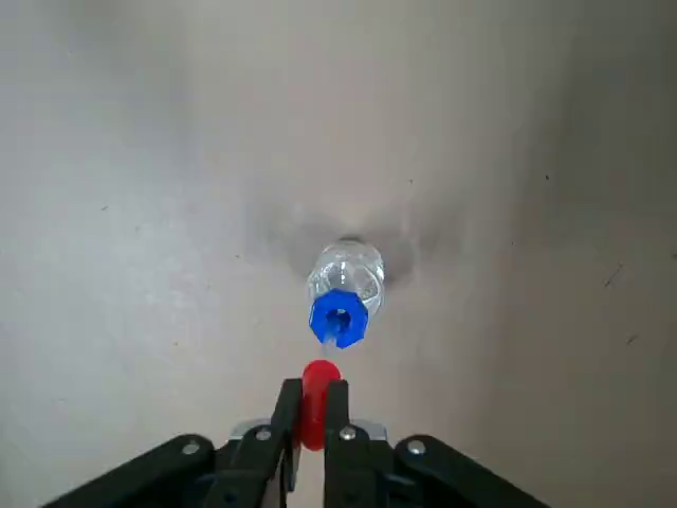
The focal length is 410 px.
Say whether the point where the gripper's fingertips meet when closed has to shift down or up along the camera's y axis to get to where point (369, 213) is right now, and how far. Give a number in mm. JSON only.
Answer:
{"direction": "up", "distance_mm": 89}

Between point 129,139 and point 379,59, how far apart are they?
0.211 meters

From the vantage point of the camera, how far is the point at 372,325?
355 mm

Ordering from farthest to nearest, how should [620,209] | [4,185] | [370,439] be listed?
[4,185]
[620,209]
[370,439]

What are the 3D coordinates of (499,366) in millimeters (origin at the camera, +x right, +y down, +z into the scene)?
(138, 96, 352)

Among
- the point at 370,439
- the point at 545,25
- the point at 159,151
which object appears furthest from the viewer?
the point at 159,151

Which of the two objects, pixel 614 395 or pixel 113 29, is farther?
pixel 614 395

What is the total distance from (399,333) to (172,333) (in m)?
0.208

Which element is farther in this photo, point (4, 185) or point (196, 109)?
point (4, 185)

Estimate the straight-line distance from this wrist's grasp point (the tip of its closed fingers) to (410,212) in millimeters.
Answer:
202

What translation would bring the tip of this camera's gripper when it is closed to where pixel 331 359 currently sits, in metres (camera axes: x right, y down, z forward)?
(0.001, 0.038, 0.212)

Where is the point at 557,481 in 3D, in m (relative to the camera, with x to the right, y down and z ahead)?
(0.201, 0.208, 0.375)

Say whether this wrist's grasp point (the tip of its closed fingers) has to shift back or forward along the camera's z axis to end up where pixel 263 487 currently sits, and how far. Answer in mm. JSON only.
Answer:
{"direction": "back", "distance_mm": 66}

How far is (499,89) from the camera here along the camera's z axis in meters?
0.295

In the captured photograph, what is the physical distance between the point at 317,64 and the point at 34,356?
38.9 cm

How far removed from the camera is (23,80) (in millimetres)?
334

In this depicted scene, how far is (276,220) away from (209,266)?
7.4 cm

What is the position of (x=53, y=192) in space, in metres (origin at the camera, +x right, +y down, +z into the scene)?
(-0.251, -0.056, 0.356)

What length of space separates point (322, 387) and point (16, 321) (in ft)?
1.295

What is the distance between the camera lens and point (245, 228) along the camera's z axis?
0.344 meters

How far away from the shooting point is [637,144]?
0.295m

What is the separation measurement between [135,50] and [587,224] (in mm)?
376

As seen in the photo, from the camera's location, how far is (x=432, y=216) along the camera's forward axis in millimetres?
324

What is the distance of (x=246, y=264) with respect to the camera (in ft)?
1.156

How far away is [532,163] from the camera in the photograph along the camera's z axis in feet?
1.003

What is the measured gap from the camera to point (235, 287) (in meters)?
0.359
